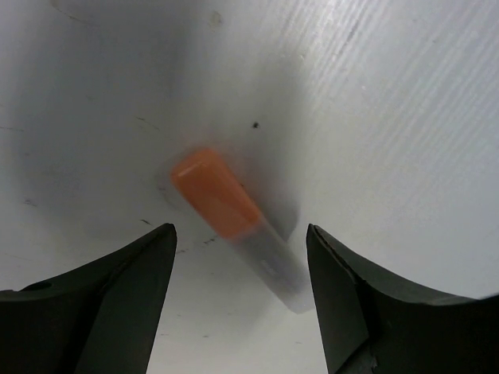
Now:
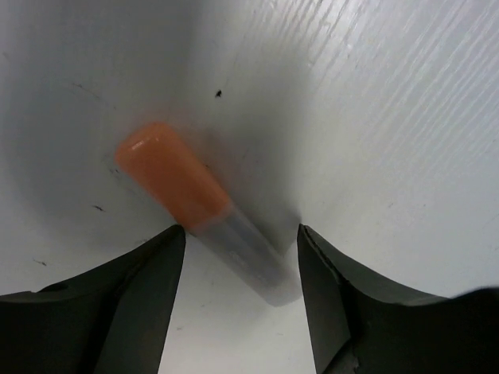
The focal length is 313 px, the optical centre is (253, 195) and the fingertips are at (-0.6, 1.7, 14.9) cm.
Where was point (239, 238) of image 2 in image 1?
[268, 247]
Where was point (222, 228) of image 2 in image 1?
[254, 238]
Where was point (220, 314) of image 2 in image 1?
[244, 321]
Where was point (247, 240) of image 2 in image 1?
[274, 250]
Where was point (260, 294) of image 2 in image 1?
[284, 301]
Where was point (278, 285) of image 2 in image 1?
[302, 292]
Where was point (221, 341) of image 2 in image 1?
[243, 349]
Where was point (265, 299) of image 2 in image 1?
[288, 306]
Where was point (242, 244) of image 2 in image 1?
[270, 253]
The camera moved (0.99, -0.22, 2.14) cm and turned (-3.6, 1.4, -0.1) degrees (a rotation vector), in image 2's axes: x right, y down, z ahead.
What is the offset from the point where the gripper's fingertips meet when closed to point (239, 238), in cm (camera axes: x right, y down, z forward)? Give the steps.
In image 1: (268, 247)
Lens distortion: small
With the camera's turn undone = (268, 247) rotated by (3.6, -1.4, 0.1) degrees = (260, 227)
Disparity in x = 260 − 239 = 21 px
Pixels from centre = 260 − 253 = 7 px
Depth = (focal length × move right − pixels from centre × move ahead) ÷ disparity = (313 × 0.99 − 7 × 2.14) ÷ 21 = (309.87 − 14.98) ÷ 21 = 294.89 ÷ 21 = 14.0 cm
Right of the camera = (x − centre x) × depth ÷ focal length = (239 − 253) × 14.0 ÷ 313 = -0.6 cm
Down from the camera = (y − centre y) × depth ÷ focal length = (238 − 195) × 14.0 ÷ 313 = 1.9 cm
Offset = (right, down, depth) − fingertips = (-0.6, 1.9, 14.0) − (-0.6, 1.7, 14.9) = (0.0, 0.2, -0.9) cm
Is that point where the fingertips would close? yes
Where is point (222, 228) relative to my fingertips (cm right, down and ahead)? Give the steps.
In image 1: (254, 238)
Lens distortion: small
With the camera's turn undone = (254, 238) rotated by (3.6, -1.4, 0.1) degrees = (246, 218)
Disparity in x = 246 − 222 = 24 px
Pixels from centre = 246 − 253 = -7 px
Depth = (focal length × move right − pixels from centre × move ahead) ÷ disparity = (313 × 0.99 − (-7) × 2.14) ÷ 24 = (309.87 − (-14.98)) ÷ 24 = 324.85 ÷ 24 = 13.5 cm
Right of the camera = (x − centre x) × depth ÷ focal length = (222 − 253) × 13.5 ÷ 313 = -1.3 cm
Down from the camera = (y − centre y) × depth ÷ focal length = (228 − 195) × 13.5 ÷ 313 = 1.4 cm
Offset = (right, down, depth) − fingertips = (-1.3, 1.4, 13.5) − (-0.6, 1.7, 14.9) = (-0.7, -0.3, -1.4) cm
Is that point where the fingertips would close? maybe
